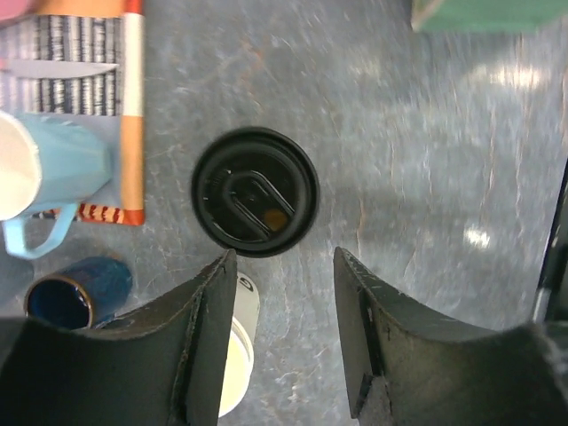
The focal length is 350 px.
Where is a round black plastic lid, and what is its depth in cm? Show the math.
Location: (255, 186)
Opposite edges: (209, 146), (301, 238)
Apparent span = sqrt((301 - 209)^2 + (238 - 146)^2) = 130 px
True span: about 8.5 cm
Distance from the camera = focal length * true span / apparent span = 350 * 8.5 / 130 = 22.9 cm
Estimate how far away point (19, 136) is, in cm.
24.3
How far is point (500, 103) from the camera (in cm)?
31.7
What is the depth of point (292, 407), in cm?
38.5
